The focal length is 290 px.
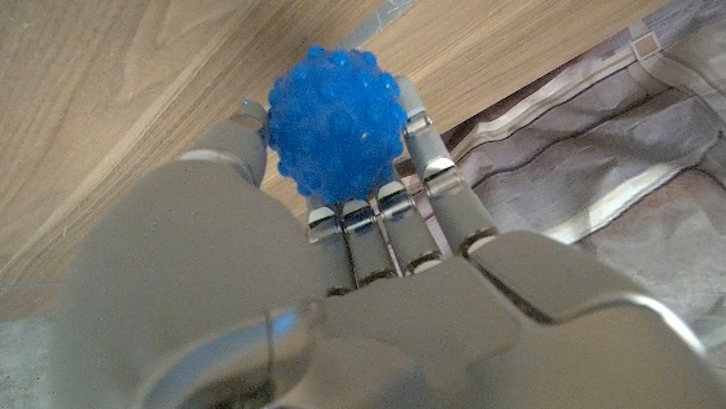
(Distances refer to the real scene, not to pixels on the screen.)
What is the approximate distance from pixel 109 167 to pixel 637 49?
0.613 meters

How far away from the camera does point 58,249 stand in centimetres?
35.9

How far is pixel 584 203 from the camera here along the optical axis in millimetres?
380

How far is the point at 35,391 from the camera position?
0.536 metres

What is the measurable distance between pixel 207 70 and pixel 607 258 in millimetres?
467

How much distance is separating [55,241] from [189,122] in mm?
264

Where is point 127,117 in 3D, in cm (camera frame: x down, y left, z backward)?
(-6.1, 18.1, -21.9)

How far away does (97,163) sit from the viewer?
251 mm

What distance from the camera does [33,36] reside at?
6.01 inches

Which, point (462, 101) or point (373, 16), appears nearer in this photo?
point (373, 16)

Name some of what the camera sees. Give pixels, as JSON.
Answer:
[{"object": "ball", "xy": [333, 122]}]

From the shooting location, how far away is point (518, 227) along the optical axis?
1.289 ft

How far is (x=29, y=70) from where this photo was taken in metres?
0.166

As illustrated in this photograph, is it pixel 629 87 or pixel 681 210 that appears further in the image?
pixel 629 87

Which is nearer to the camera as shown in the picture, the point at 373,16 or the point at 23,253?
the point at 373,16

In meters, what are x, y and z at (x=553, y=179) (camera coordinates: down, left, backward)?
(-0.031, -0.260, -0.406)

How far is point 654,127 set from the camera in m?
0.355

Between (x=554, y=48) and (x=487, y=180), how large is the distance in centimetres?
16.2
